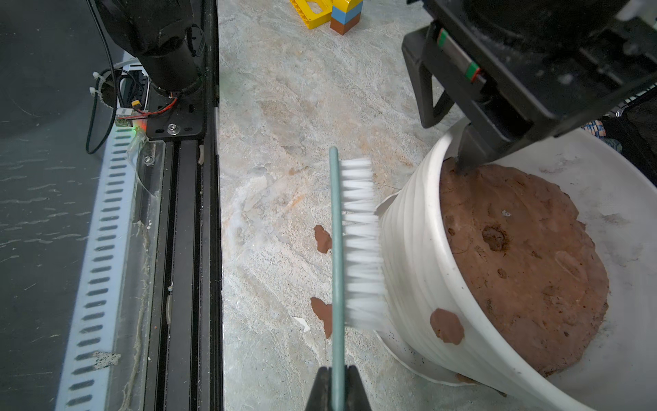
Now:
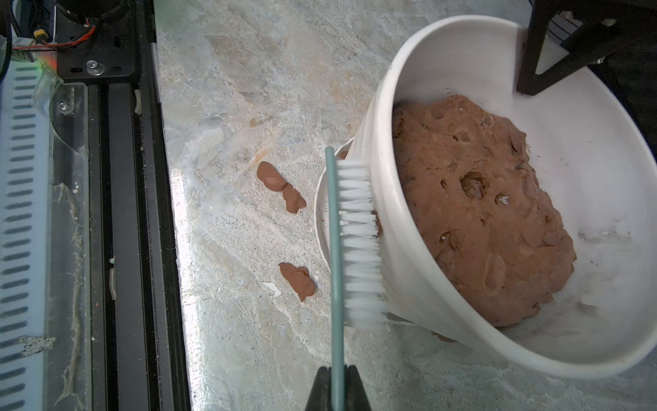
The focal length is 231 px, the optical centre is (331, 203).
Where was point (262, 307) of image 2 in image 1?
[293, 341]
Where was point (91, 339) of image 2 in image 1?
[148, 359]
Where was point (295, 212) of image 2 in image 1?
[325, 252]
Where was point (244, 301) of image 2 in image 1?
[276, 334]
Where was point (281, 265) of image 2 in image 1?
[312, 300]
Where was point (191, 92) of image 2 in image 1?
[242, 146]
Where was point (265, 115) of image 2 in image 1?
[302, 165]
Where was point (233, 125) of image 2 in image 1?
[275, 174]
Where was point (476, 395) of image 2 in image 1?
out of view
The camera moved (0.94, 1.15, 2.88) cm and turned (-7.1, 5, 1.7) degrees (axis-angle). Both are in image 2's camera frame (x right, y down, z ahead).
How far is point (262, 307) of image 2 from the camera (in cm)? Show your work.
Same point in image 1: (293, 341)
Lens distortion: small, but non-square pixels can throw off triangulation
Depth by eye ≈ 23.3 cm
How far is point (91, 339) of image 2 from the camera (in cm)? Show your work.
Same point in image 1: (148, 359)
Lens distortion: small, but non-square pixels can throw off triangulation
Depth by eye ≈ 20.1 cm
